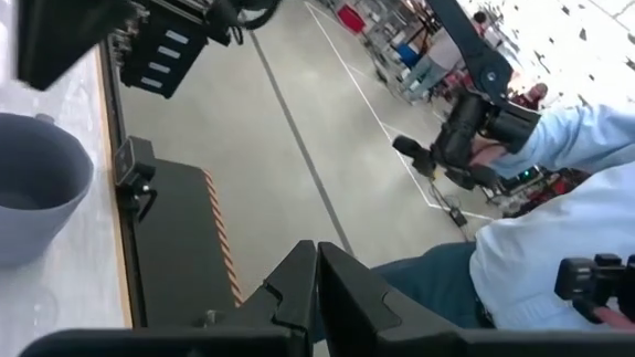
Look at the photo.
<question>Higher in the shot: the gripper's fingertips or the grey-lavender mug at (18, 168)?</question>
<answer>the grey-lavender mug at (18, 168)</answer>
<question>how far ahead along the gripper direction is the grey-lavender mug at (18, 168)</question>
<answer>approx. 19.0 centimetres</answer>
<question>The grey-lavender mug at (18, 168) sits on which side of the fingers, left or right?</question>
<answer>left</answer>
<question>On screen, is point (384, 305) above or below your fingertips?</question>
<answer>below</answer>
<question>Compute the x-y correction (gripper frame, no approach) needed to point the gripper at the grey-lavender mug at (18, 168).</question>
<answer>left 23.5 centimetres; down 2.6 centimetres</answer>
